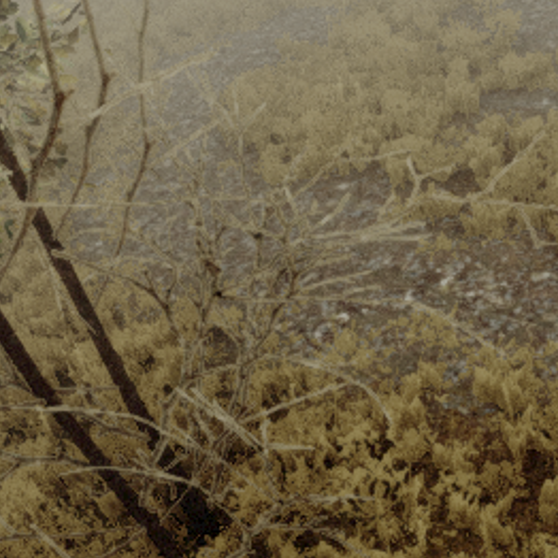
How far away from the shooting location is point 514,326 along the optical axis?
6729mm

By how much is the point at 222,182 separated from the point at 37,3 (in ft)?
26.9

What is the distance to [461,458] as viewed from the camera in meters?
5.29

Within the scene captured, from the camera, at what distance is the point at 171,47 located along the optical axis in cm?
1745

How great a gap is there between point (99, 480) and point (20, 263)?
4.23 meters

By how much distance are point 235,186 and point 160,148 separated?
255 cm

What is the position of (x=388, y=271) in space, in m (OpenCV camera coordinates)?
(1.33, -0.05, 8.06)

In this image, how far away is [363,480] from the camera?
16.9 feet

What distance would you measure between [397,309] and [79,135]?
8684 mm

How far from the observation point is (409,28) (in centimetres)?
1445

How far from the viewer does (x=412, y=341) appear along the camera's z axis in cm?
690

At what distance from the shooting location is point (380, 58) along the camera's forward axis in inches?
477

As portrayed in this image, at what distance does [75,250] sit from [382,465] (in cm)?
666

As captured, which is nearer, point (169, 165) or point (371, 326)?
point (371, 326)

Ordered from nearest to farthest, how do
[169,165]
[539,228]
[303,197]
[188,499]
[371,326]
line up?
[188,499] < [371,326] < [539,228] < [303,197] < [169,165]

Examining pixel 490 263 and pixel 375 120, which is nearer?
pixel 490 263

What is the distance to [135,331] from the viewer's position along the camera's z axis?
801 cm

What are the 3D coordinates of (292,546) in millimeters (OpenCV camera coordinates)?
(111, 1999, 4855)

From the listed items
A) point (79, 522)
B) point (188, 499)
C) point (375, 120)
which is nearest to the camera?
point (188, 499)

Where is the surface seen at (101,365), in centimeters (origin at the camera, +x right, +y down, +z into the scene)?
(-191, 100, 769)

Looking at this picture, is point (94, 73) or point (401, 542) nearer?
point (401, 542)

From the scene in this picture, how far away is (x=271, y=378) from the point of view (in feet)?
22.3

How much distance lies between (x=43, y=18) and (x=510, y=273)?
5767 mm
